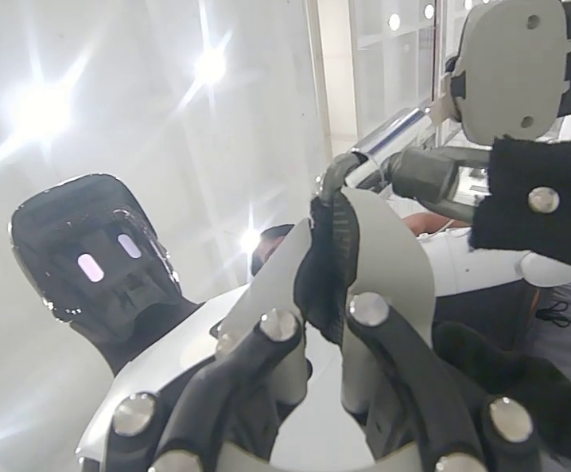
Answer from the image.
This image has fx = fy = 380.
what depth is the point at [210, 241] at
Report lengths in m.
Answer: It's roughly 4.5 m from the lens.
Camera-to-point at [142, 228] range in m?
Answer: The camera is 0.5 m from the point at [142, 228].
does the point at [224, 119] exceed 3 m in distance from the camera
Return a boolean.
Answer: true
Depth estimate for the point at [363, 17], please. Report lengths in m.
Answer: Looks like 5.0 m.
